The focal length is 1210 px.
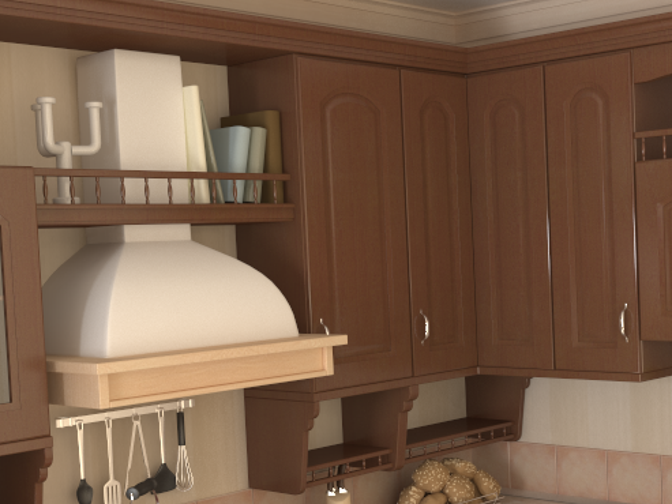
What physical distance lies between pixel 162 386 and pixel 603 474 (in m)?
1.65

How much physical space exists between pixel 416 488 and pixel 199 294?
1143 mm

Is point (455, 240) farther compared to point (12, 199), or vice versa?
point (455, 240)

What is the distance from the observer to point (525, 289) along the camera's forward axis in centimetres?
368

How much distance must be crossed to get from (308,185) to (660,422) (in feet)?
4.40

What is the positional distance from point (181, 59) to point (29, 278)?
0.91m

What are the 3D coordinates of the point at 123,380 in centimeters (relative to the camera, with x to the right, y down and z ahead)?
(-47, 29, 278)

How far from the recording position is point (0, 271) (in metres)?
2.72

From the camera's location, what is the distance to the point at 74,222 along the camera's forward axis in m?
2.89

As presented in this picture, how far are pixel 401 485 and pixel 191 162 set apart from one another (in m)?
1.39

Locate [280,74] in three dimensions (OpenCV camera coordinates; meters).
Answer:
(-0.15, -0.49, 3.38)

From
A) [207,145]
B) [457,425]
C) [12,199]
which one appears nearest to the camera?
[12,199]

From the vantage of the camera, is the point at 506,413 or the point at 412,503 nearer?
the point at 412,503

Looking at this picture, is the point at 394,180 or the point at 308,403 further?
the point at 394,180

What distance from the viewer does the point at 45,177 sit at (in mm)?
2851

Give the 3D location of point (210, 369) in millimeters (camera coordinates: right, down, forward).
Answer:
(-299, 284, 2946)

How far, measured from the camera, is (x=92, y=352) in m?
2.85

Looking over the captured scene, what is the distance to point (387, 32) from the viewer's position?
3.98 m

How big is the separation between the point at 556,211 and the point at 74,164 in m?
1.38

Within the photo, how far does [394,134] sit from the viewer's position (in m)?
3.58

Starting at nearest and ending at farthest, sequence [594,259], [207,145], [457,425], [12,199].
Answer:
[12,199] < [207,145] < [594,259] < [457,425]

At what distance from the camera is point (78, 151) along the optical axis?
2995 millimetres

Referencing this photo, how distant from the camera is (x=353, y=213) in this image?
3.45 m
